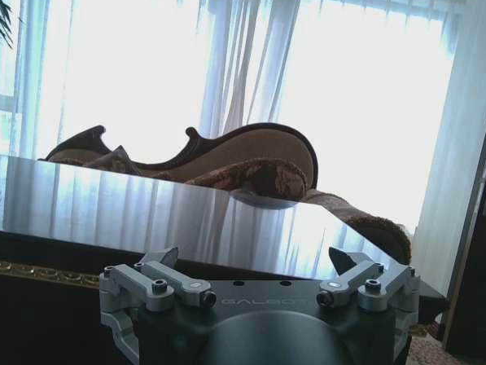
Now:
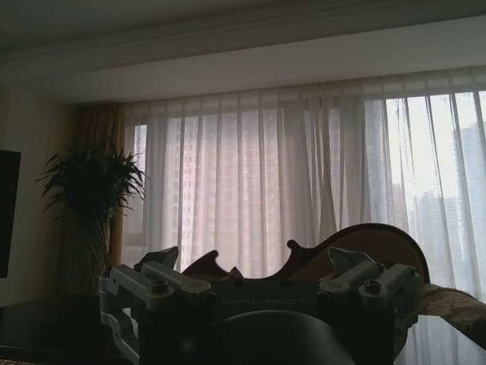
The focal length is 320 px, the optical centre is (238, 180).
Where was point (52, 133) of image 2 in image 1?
out of view
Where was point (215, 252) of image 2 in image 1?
[101, 128]
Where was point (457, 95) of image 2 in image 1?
[391, 12]
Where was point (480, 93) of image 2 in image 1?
[411, 16]
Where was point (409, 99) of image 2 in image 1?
[347, 4]
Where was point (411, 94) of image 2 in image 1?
out of view
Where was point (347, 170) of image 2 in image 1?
[266, 68]
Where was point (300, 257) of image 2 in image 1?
[198, 148]
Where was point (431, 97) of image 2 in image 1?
[367, 7]
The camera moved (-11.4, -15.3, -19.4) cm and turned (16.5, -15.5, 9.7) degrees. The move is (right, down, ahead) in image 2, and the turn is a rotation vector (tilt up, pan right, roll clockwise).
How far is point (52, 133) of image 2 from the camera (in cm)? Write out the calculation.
Match in image 1: out of view, so can't triangulate
Estimated depth ≈ 298.3 cm
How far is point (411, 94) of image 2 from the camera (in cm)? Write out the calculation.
Match in image 1: out of view, so can't triangulate
Estimated depth ≈ 265.9 cm
